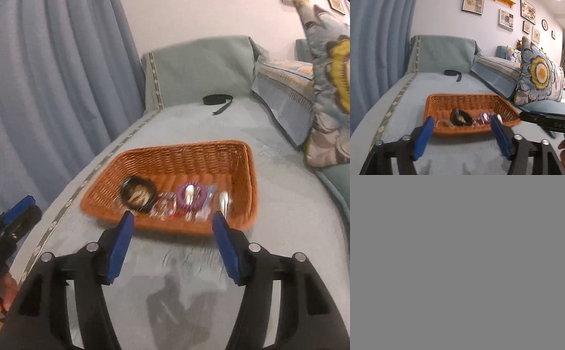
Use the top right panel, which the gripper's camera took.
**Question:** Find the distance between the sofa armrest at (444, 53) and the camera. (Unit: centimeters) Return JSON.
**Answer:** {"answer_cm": 112.5}

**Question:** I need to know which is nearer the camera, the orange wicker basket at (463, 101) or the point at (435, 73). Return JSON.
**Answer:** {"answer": "orange wicker basket at (463, 101)"}

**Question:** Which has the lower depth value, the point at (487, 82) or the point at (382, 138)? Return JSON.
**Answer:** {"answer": "point at (382, 138)"}

